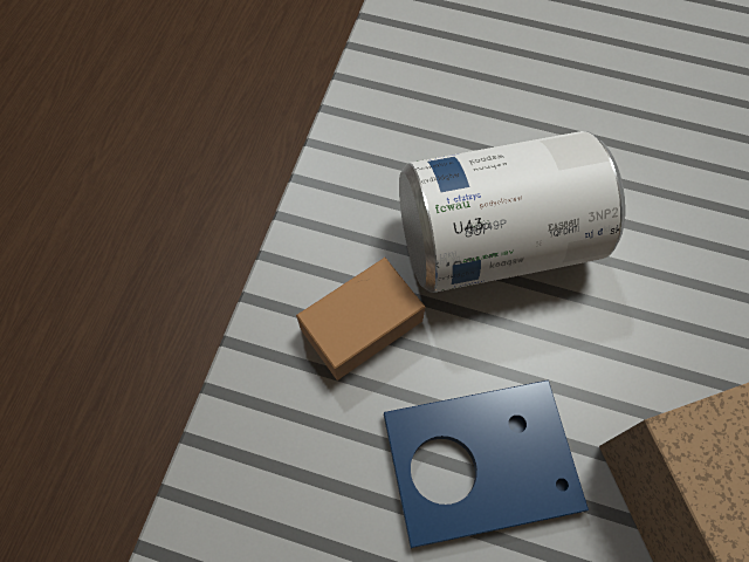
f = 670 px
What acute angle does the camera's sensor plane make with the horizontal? 24°
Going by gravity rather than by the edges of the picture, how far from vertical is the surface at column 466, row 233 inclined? 52°
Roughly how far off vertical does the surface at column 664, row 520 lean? 0°
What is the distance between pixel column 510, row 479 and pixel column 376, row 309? 0.11 meters
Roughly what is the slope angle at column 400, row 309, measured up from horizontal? 0°
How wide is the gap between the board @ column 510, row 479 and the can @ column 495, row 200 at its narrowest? 0.06 meters
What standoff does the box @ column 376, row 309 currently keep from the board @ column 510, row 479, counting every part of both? 0.03 meters
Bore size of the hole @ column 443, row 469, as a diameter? 0.04 meters
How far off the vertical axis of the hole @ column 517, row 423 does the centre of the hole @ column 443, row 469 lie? 0.05 meters
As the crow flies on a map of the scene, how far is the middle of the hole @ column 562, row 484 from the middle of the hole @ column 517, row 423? 0.04 meters
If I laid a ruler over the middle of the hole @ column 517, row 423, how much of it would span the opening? 0.01 meters
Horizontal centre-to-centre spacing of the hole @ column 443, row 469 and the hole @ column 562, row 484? 0.06 meters
